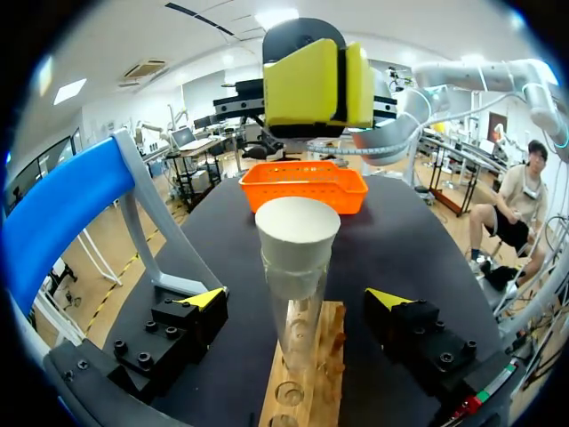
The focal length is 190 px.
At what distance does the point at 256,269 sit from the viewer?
0.316 meters

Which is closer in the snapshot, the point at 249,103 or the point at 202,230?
the point at 249,103

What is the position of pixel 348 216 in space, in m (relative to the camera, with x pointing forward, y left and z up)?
(0.432, -0.130, 0.014)

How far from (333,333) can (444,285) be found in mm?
224

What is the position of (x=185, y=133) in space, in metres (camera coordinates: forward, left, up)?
(1.805, 1.295, 1.061)

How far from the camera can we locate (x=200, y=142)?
1.848 m

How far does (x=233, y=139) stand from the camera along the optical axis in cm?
218.7

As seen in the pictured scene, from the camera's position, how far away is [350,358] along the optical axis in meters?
0.181

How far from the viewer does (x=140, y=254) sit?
0.757 feet

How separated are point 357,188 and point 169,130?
3.292 metres

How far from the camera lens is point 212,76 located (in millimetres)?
3914

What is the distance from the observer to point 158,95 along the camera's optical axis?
11.191 feet

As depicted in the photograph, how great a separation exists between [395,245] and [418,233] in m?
0.084

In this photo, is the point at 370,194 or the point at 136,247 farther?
the point at 370,194

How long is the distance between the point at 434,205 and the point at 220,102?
2505 millimetres

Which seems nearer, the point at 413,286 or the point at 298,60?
the point at 298,60

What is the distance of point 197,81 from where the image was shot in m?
3.993

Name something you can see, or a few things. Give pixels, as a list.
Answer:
- pale stopper (298, 233)
- test tube (298, 321)
- wooden rack (307, 391)
